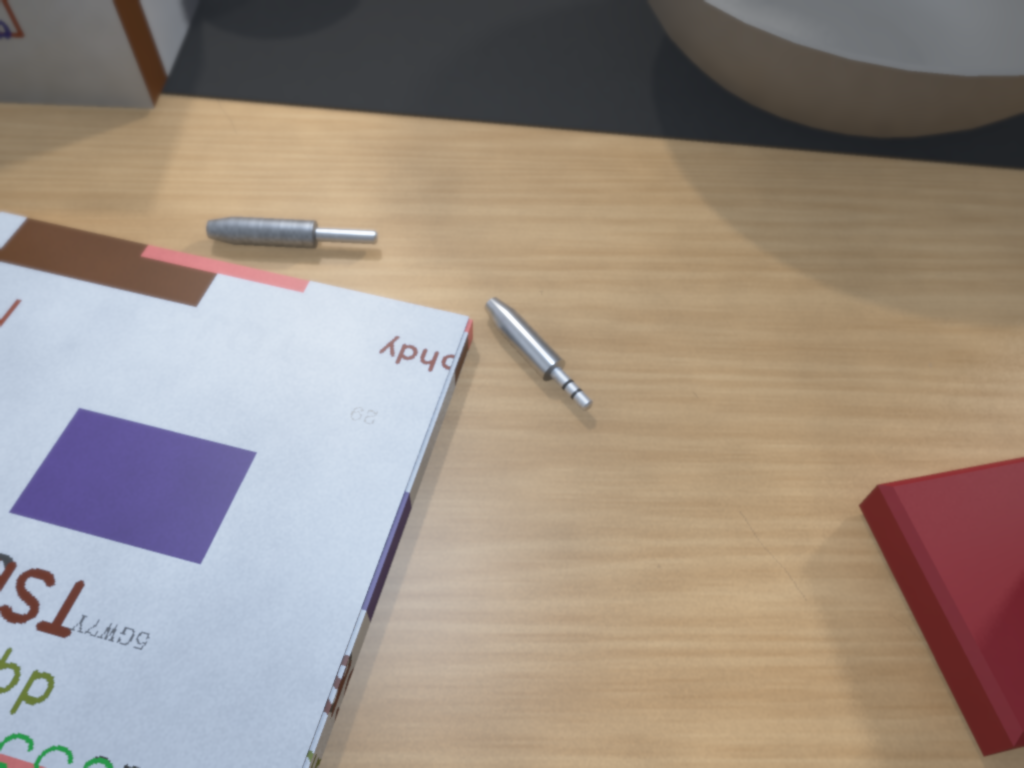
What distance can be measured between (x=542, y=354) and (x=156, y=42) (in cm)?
17.4

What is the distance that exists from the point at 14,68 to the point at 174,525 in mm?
174

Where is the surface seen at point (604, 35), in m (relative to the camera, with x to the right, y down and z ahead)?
(0.035, -0.131, 0.300)

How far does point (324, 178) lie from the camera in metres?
0.253

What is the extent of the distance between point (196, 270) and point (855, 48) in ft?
0.798

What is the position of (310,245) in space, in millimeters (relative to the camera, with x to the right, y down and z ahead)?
(-58, -40, 231)

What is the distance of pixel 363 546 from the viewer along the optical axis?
0.572 feet

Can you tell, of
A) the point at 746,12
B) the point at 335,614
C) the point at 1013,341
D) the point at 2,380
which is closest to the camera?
the point at 335,614

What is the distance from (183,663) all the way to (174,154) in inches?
6.58

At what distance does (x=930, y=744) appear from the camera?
0.164m

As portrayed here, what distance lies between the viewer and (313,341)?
0.205 meters

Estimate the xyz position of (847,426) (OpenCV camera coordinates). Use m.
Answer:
(0.087, 0.011, 0.207)

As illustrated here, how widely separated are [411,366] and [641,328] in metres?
0.066

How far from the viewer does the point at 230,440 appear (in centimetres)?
18.8

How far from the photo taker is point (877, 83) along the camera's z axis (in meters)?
0.213

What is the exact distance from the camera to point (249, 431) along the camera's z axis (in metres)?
0.189

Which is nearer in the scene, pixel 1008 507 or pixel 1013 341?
pixel 1008 507

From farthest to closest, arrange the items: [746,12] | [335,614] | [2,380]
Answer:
[746,12] → [2,380] → [335,614]

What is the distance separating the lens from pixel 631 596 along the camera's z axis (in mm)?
180

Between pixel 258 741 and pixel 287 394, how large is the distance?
79 millimetres

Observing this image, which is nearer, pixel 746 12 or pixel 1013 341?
pixel 1013 341

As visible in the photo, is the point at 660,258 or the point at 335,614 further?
the point at 660,258

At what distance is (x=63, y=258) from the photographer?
8.57 inches
